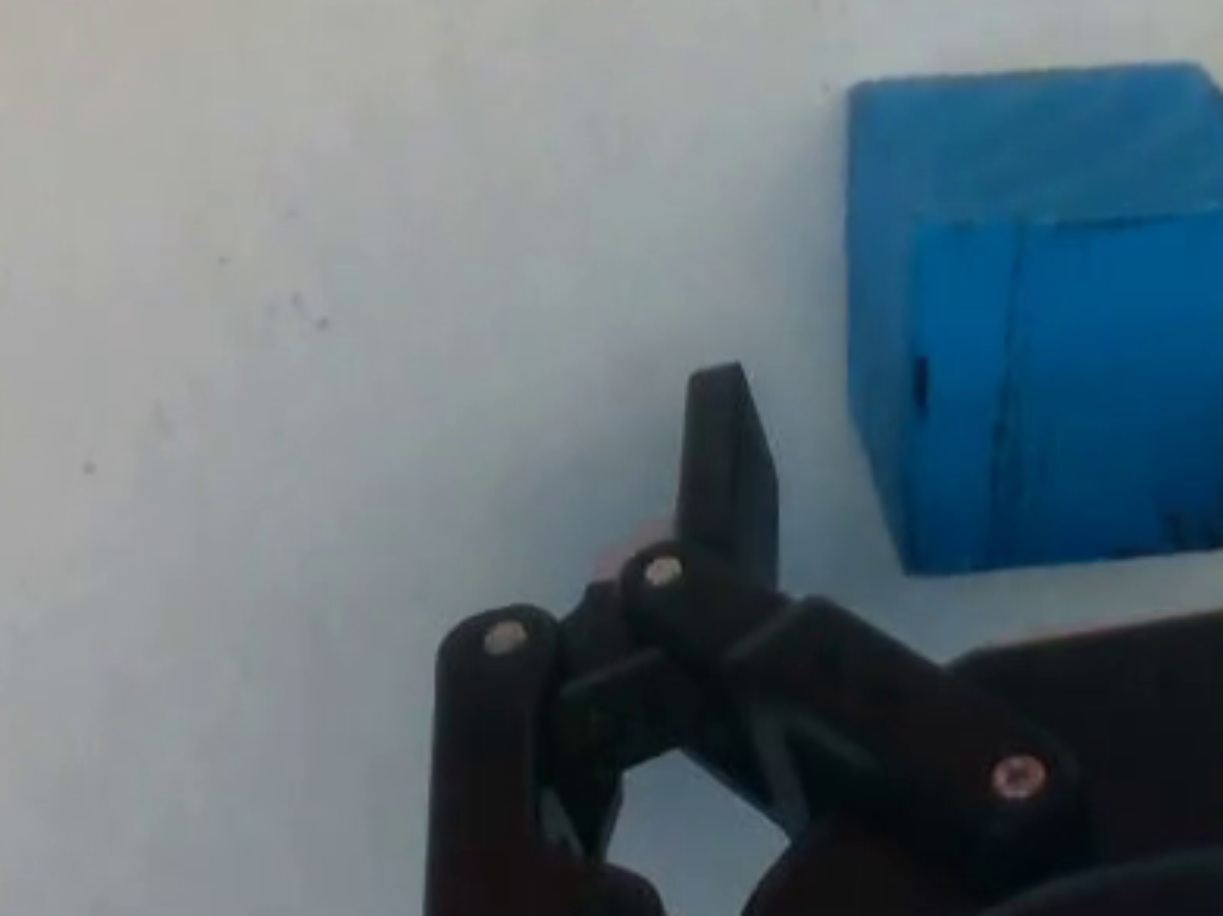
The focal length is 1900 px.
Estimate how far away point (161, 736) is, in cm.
30.1
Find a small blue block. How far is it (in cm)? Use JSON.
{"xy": [1077, 245], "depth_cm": 21.7}
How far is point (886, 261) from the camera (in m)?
0.235
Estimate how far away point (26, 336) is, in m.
0.261
